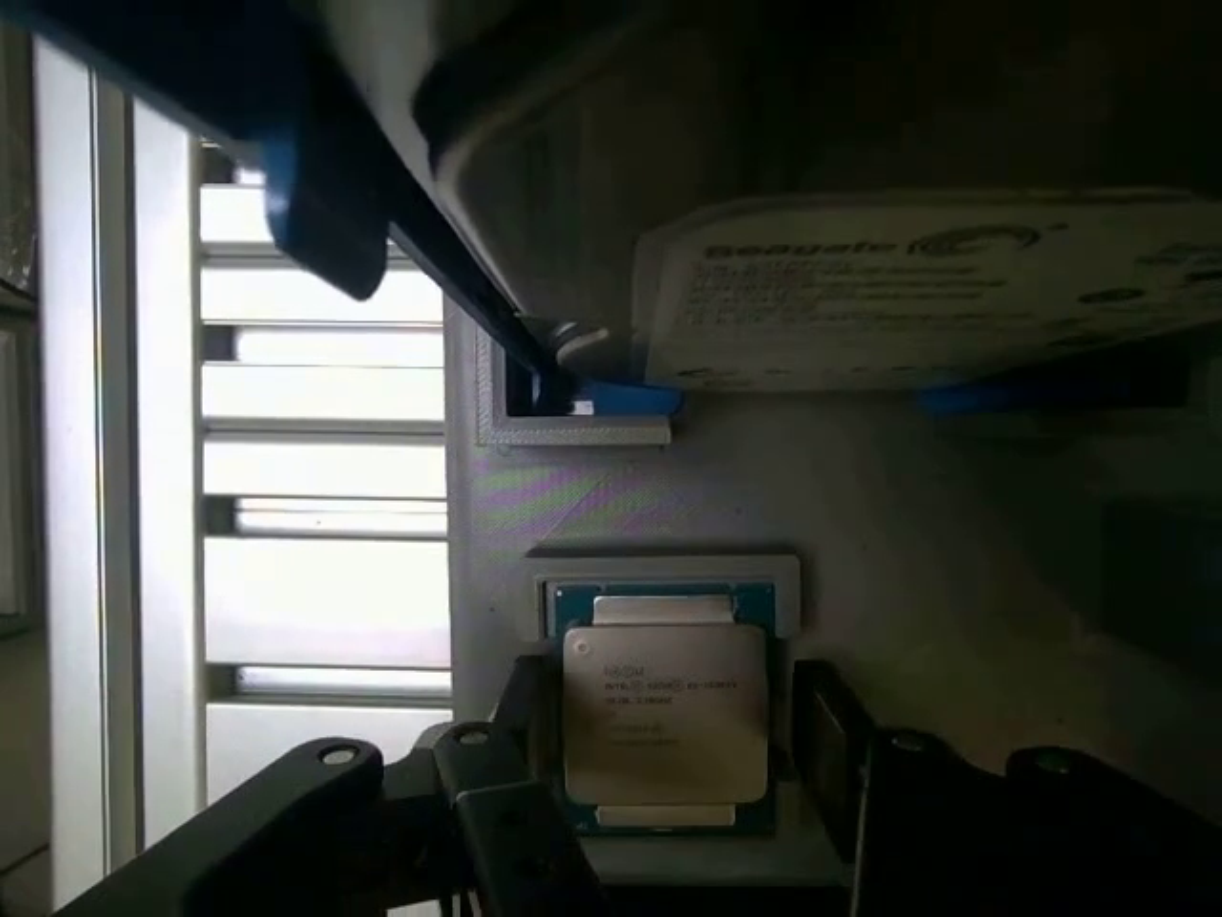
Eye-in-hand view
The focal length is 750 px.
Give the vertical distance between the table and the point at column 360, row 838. 3 in
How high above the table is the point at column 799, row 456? 0 in
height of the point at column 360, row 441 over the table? 0 in
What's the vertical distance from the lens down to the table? 7 in
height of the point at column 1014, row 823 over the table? 3 in
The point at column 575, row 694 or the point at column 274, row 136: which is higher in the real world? The point at column 274, row 136
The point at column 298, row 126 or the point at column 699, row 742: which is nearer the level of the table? The point at column 699, row 742
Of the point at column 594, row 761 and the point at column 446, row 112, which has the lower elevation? The point at column 594, row 761
